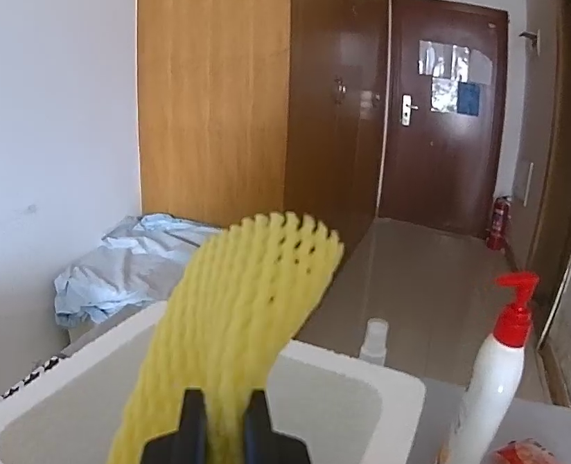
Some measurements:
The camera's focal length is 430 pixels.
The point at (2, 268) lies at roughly 102.1 cm from the camera.
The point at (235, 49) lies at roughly 131.0 cm from the camera.
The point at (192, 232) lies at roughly 146.9 cm from the camera.
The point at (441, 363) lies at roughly 177.3 cm from the camera.
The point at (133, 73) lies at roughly 143.1 cm from the camera.
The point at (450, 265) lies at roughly 288.8 cm from the camera.
